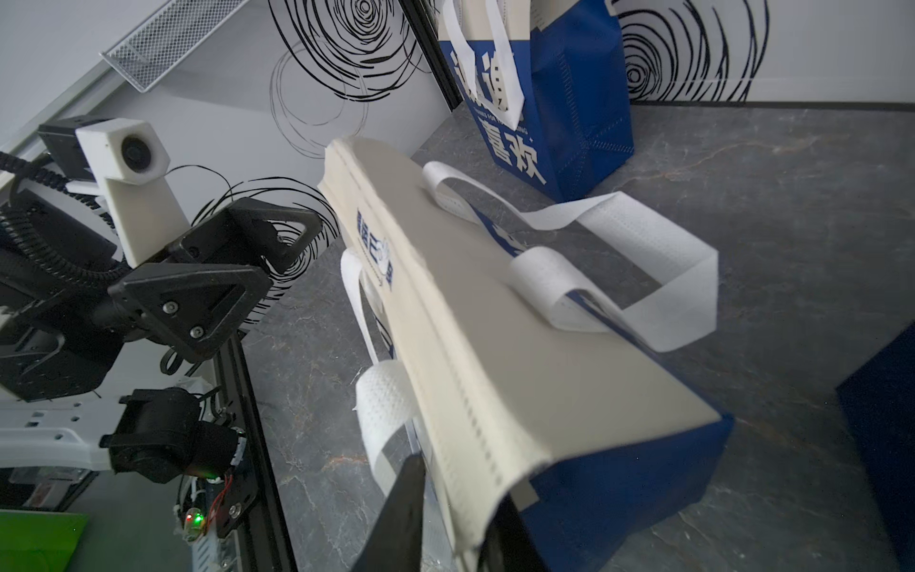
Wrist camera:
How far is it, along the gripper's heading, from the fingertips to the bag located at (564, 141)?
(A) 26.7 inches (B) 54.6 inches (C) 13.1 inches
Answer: C
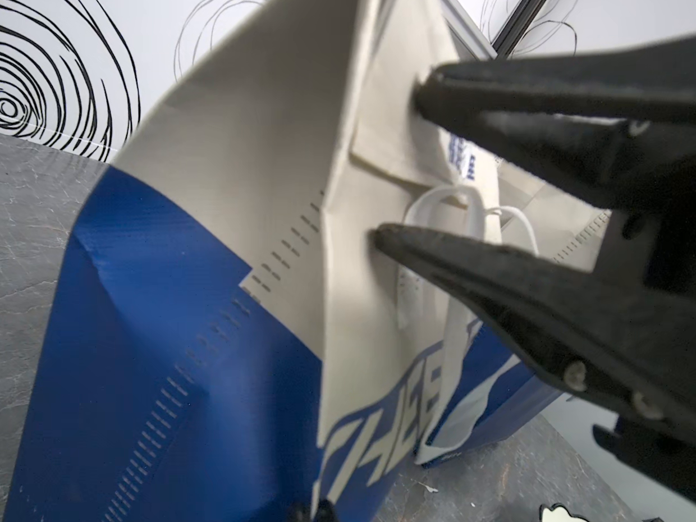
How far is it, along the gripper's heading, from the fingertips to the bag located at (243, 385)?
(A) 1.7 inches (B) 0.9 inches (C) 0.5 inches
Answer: C
